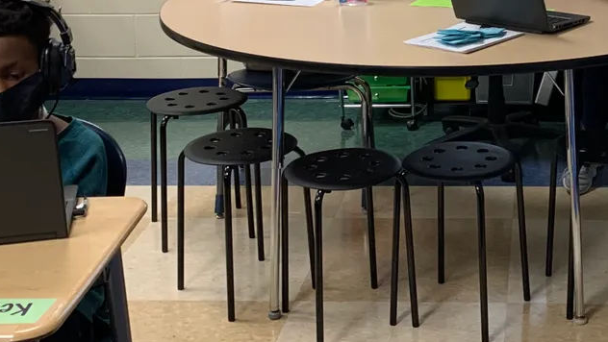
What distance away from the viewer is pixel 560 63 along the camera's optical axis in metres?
2.83

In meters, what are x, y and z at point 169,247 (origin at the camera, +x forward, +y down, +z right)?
(3.81, 0.24, -0.42)

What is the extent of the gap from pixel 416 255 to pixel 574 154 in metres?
0.75

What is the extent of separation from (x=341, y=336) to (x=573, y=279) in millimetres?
625

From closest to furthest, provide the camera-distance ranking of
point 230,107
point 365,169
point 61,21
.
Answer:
point 61,21
point 365,169
point 230,107

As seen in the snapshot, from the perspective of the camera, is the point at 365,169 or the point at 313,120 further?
the point at 313,120

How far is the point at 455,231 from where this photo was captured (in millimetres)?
3842

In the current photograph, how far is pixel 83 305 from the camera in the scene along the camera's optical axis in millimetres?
2095

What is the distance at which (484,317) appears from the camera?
9.90 feet

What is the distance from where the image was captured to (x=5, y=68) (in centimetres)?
214

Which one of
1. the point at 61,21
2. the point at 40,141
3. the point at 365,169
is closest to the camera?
the point at 40,141

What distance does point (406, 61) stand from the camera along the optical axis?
2.90 metres

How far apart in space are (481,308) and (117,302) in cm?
129

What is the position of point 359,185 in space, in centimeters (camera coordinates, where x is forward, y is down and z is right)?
(293, 4, 13)

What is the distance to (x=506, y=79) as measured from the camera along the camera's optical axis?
5.00m

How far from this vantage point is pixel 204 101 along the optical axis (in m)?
3.73

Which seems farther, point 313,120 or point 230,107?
point 313,120

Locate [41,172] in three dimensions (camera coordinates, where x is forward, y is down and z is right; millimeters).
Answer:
(1812, 2, -387)

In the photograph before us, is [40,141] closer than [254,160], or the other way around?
[40,141]

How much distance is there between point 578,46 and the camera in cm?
296

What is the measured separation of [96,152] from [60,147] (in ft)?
0.21

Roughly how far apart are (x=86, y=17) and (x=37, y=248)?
3.83 m

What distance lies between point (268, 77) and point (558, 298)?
1291 millimetres
